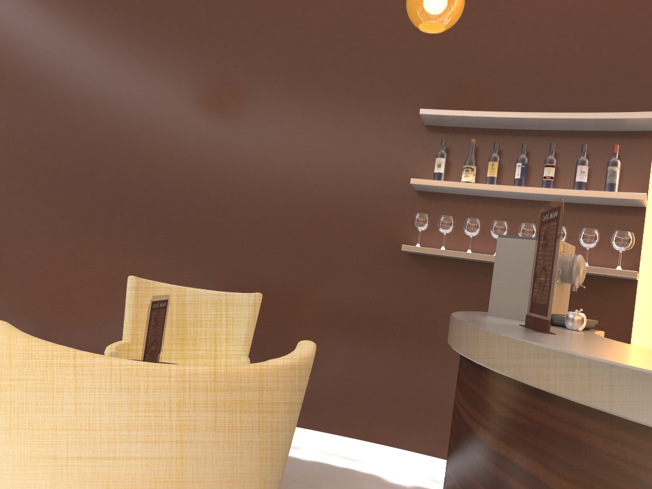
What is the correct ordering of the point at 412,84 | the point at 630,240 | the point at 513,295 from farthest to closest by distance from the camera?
1. the point at 412,84
2. the point at 630,240
3. the point at 513,295

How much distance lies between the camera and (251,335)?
10.00 feet

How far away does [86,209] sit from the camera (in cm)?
400

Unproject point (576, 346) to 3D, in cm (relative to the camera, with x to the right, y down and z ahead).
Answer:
(60, 24, 134)

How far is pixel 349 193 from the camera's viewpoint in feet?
12.7

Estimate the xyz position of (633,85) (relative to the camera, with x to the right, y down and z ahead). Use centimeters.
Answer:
(182, -94, 333)

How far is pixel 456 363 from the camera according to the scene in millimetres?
3605

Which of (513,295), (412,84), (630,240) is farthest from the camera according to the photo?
(412,84)

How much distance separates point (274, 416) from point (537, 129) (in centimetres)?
295

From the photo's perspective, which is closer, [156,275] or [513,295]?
[513,295]

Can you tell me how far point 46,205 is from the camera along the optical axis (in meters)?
3.99

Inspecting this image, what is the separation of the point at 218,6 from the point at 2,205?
2.07 m

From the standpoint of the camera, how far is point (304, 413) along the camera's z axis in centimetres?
384

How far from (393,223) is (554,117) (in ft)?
3.86

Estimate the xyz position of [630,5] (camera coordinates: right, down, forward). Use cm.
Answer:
(183, -143, 338)

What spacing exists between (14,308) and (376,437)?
105 inches

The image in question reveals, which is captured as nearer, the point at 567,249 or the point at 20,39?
the point at 567,249

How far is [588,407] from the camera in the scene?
1195 mm

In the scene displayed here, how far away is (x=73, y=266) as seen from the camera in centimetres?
399

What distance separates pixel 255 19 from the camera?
4048mm

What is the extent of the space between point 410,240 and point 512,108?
1.06m

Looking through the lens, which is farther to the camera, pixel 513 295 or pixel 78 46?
pixel 78 46

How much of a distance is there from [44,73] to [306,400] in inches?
116
